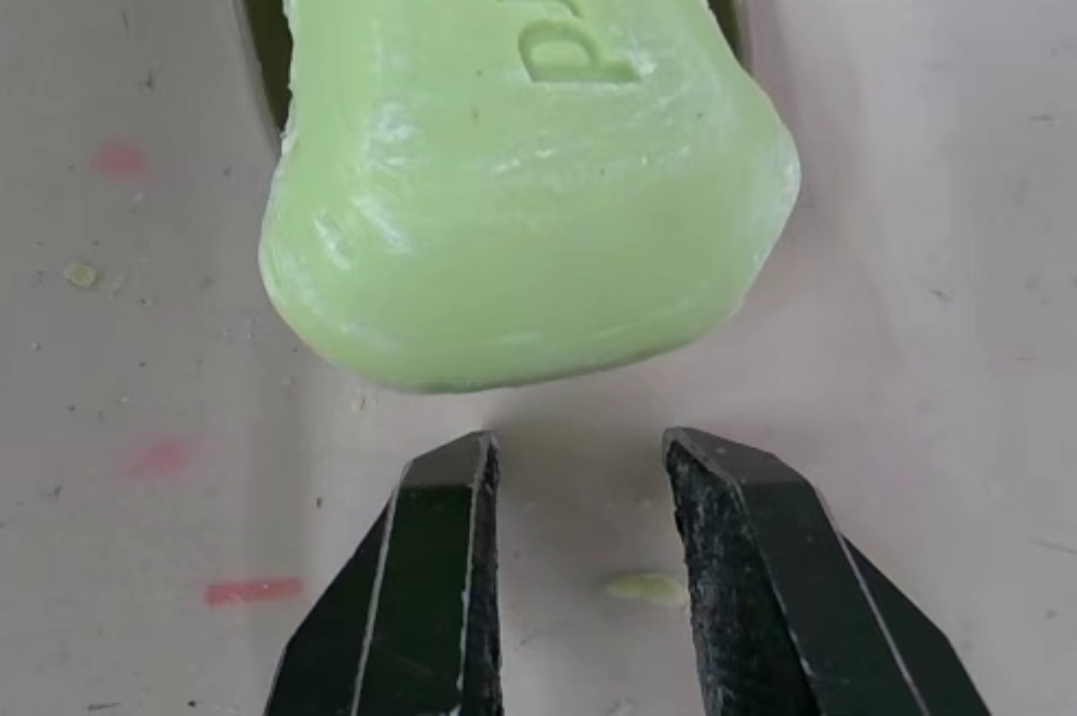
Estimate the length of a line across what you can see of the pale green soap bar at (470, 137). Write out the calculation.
True span ≈ 4.3 cm
Edges: (284, 139), (786, 136)
Span in the image = √((786 − 284)² + (139 − 136)²) = 502 px
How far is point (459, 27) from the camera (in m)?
0.07
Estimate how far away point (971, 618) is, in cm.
10.8
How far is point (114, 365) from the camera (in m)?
0.10
